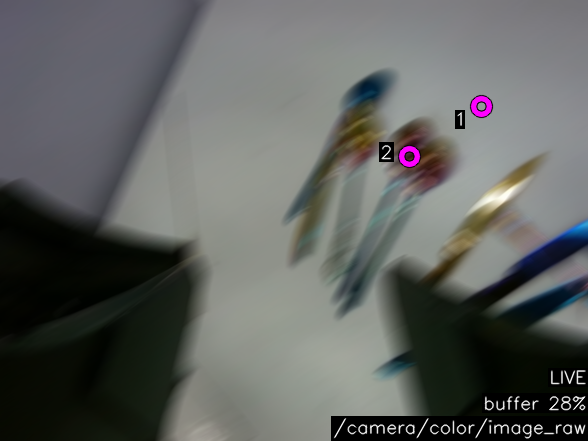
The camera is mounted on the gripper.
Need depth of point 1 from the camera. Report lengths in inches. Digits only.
14.7
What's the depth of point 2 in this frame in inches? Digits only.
15.2
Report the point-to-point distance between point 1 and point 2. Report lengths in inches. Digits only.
3.5
